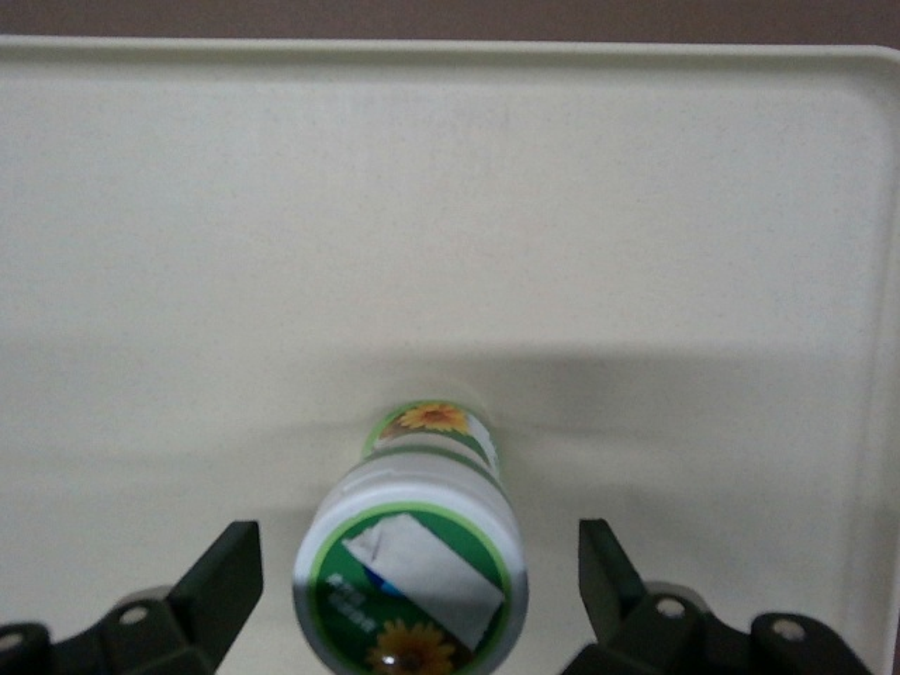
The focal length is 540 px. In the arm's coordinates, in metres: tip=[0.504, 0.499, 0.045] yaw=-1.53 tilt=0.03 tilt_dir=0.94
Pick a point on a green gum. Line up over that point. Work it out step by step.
Green gum: at (409, 580)
Where the gripper would land: (422, 524)
Error right in the picture ≈ 0.001 m
Error up in the picture ≈ 0.006 m, ignoring height (the point only appears below the landing spot because of the viewpoint)
Picture right, in the arm's axes = (cos(yaw), sin(yaw)) = (cos(-1.53), sin(-1.53)) = (0.041, -0.999)
Picture up, in the arm's axes = (-sin(yaw), cos(yaw)) = (0.999, 0.041)
Move = error right × picture right + error up × picture up = 0.001 × (0.041, -0.999) + 0.006 × (0.999, 0.041) = (0.006, -0.001) m
Goal = tip + move = (0.504, 0.499) + (0.006, -0.001) = (0.510, 0.498) m
Distance to move = √(0.006² + (-0.001)²) = 0.006 m
Lined up before the move (within 0.02 m)? 0.006 < 0.02, so yes
